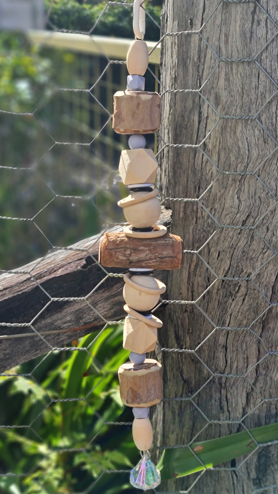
The estimated depth of the square wood block with bark at x=136, y=112 from the camera is 20 inches.
The distance from the square wood block with bark at x=136, y=112 to the log-shaped wood block at x=140, y=251 is 4 inches.
The vector from the round wooden ball bead at x=139, y=293 to the faceted glass crystal at x=145, y=475 has a length of 6 inches.
